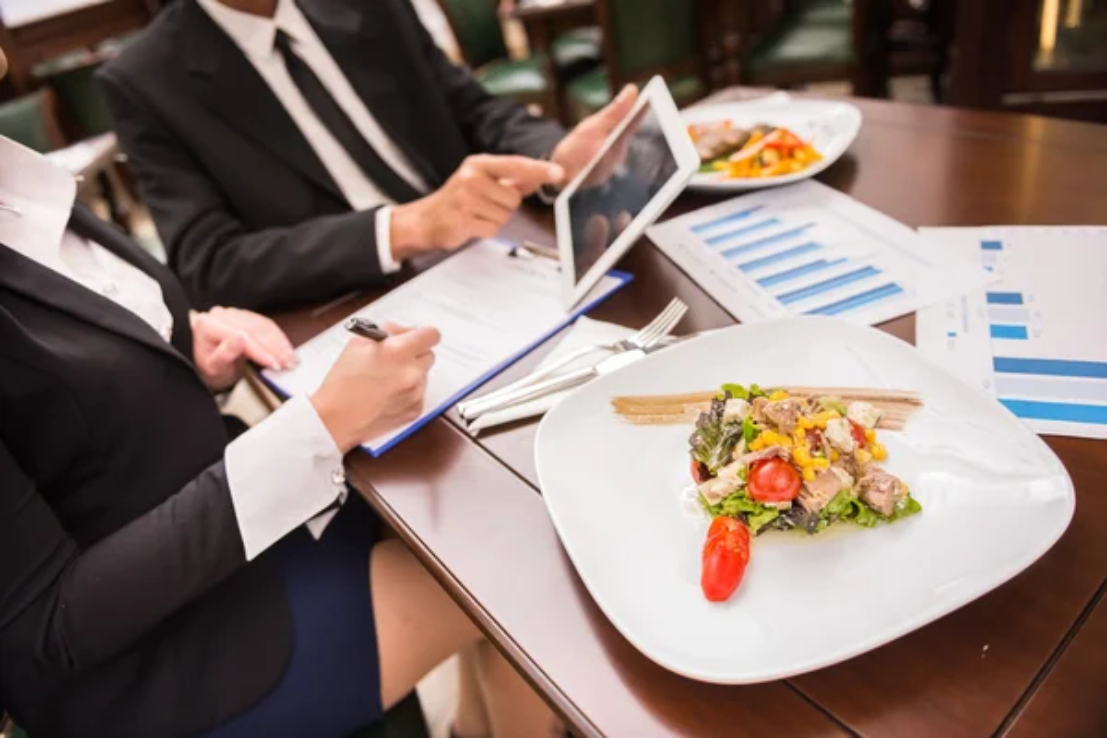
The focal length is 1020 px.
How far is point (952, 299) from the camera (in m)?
0.710
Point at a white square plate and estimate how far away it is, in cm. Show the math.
Pixel: (794, 572)
Edge pixels: (554, 517), (1074, 499)
Apparent span = sqrt((1074 - 554)**2 + (517 - 499)**2) = 520 px
True span ~ 28.6 cm
Distance from the camera = focal length * true span / apparent span = 1020 * 28.6 / 520 = 56.1 cm
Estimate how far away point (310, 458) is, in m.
0.695
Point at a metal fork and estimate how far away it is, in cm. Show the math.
Pixel: (615, 347)
Edge pixels: (458, 412), (687, 310)
Apparent span = sqrt((687 - 458)**2 + (412 - 310)**2) = 251 px
True span ~ 18.0 cm
Distance from the camera = focal length * true span / apparent span = 1020 * 18.0 / 251 = 73.1 cm
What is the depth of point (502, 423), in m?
0.689
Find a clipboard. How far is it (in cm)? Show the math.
Pixel: (456, 347)
Edge pixels: (279, 395), (626, 273)
Apparent span = sqrt((626 - 279)**2 + (395 - 273)**2) = 368 px
True span ~ 28.7 cm
Distance from the camera = focal length * true span / apparent span = 1020 * 28.7 / 368 = 79.5 cm
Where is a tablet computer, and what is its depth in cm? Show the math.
Pixel: (622, 190)
Edge pixels: (563, 299), (674, 104)
Apparent span = sqrt((674 - 563)**2 + (299 - 104)**2) = 224 px
True span ~ 17.4 cm
Distance from the camera = focal length * true span / apparent span = 1020 * 17.4 / 224 = 79.2 cm
